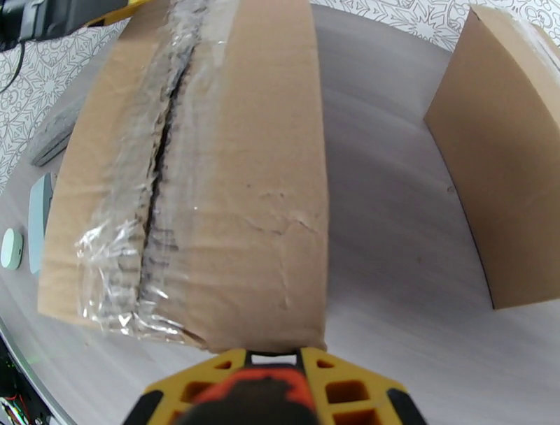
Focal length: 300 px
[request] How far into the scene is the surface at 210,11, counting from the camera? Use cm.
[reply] Somewhere near 14.5 cm.
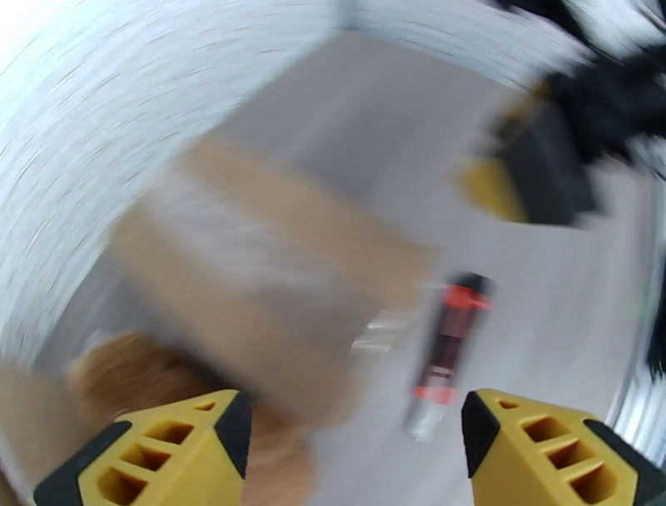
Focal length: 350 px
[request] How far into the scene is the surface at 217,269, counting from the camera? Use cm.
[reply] Somewhere near 21.9 cm.
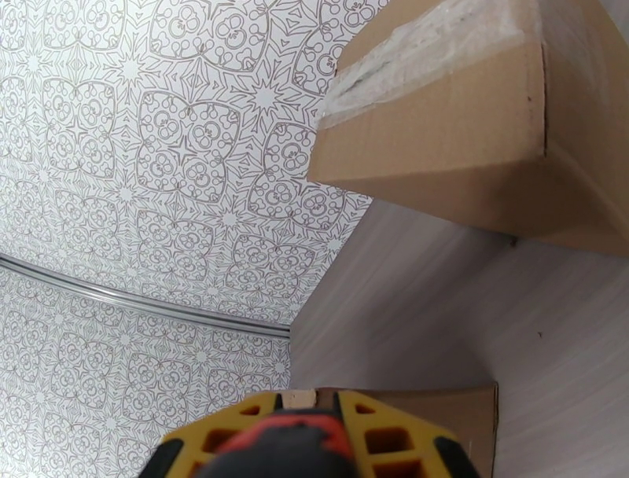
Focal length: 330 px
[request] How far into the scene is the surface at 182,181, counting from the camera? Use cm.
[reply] Somewhere near 52.5 cm.
